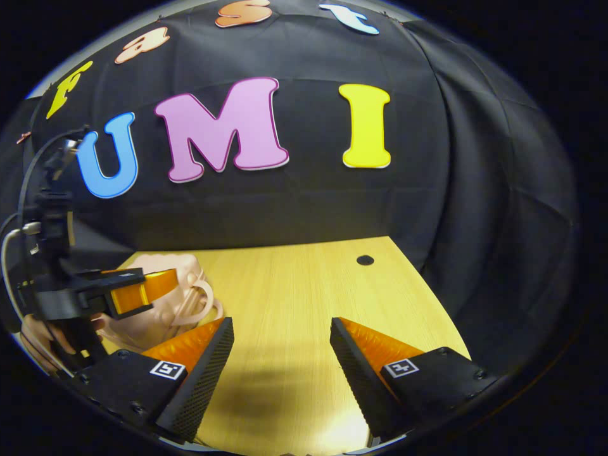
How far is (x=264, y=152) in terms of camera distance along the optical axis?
0.522m

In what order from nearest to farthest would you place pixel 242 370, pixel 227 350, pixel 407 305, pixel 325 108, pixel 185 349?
pixel 185 349, pixel 227 350, pixel 242 370, pixel 407 305, pixel 325 108

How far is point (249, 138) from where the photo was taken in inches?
19.44

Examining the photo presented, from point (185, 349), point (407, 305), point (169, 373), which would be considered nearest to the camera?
point (169, 373)

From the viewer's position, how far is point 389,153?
56.7 cm

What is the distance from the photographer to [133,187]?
49.4cm

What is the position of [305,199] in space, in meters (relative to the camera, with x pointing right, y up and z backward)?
(0.006, 0.098, -0.621)

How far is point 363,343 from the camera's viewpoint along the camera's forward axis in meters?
0.104

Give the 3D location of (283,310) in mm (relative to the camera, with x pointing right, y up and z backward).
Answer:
(-44, -222, -450)

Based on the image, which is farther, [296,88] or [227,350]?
[296,88]

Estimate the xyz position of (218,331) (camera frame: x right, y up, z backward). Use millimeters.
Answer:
(-55, -80, -112)

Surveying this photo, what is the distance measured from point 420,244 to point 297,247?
0.517 metres

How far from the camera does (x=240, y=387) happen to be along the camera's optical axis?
247 mm

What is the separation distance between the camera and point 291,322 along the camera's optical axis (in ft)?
1.355

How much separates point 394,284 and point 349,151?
441 millimetres

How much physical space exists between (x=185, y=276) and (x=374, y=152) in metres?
0.641

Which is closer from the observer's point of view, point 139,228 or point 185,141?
point 185,141

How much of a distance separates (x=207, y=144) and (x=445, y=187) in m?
0.839

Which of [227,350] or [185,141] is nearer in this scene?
[227,350]

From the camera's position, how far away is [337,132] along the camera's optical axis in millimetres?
522

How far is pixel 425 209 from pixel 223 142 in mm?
735

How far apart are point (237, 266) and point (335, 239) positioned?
351 mm

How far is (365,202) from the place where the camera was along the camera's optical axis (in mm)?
649
